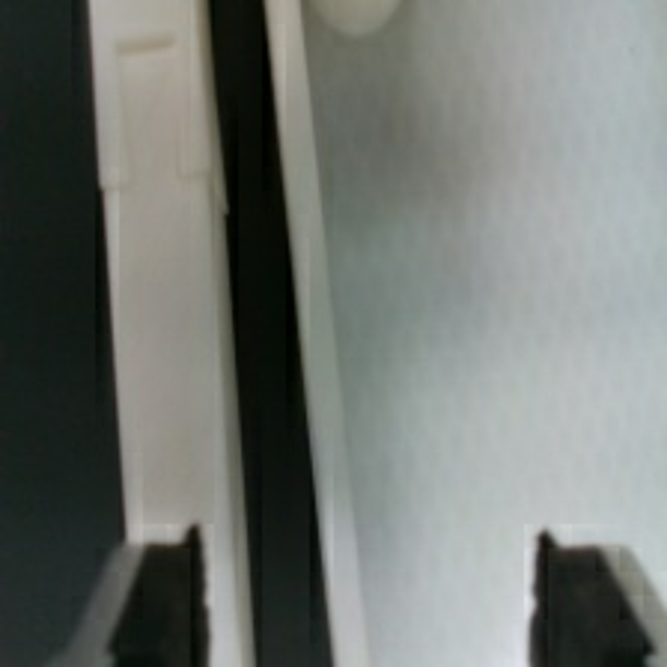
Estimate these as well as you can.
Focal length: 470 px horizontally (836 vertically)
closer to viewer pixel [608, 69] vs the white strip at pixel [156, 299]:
The white strip at pixel [156, 299]
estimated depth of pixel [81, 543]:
11.7 cm
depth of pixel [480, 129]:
13.0 cm
